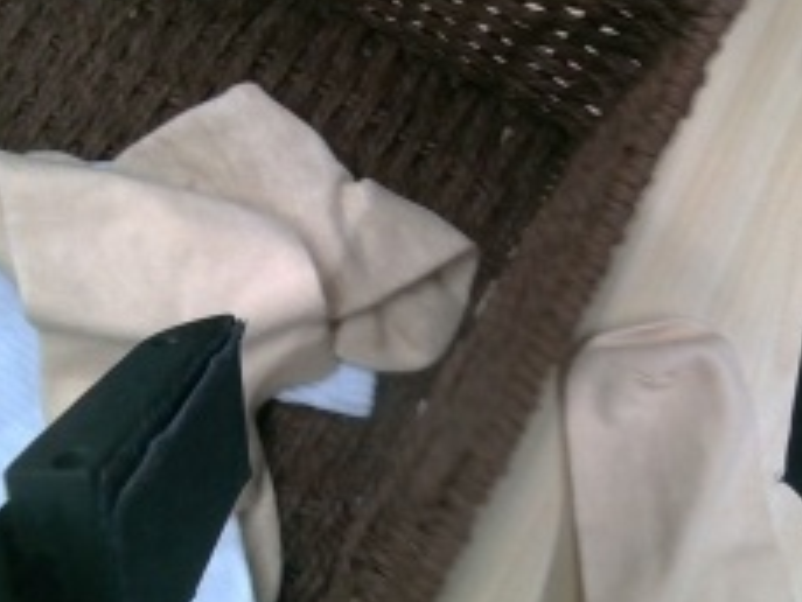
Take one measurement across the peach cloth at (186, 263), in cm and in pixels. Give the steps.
True size ≈ 11.9 cm
Edge pixels: (25, 305), (415, 204)
Apparent size = sqrt((415 - 25)^2 + (305 - 204)^2) = 403 px
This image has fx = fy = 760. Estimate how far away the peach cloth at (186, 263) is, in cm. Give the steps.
Distance from the camera = focal length * true size / apparent size = 760 * 11.9 / 403 = 22.4 cm
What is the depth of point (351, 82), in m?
0.28
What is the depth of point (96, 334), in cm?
20.8
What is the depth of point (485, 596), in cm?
25.9
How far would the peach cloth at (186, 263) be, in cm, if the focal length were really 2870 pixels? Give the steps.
Distance from the camera = focal length * true size / apparent size = 2870 * 11.9 / 403 = 84.7 cm
